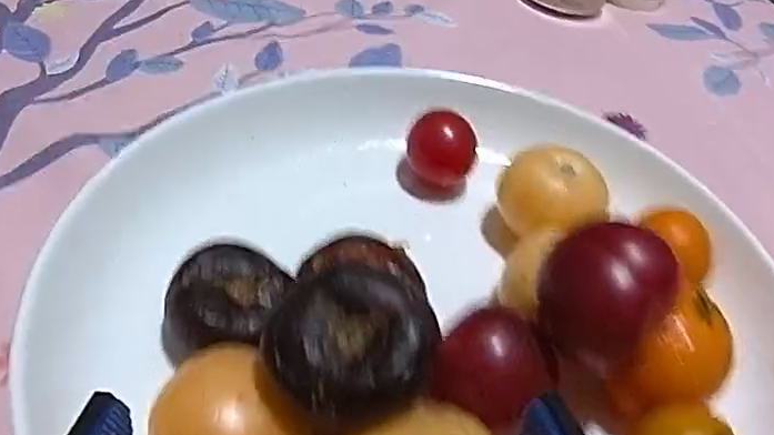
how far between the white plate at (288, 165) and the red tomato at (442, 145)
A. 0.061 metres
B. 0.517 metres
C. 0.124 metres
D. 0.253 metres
A.

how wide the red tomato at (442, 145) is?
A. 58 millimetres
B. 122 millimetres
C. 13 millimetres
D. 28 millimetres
D.

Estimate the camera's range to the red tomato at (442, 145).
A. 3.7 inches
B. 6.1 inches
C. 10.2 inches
C.

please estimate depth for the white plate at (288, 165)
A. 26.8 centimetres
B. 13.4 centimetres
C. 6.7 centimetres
A.

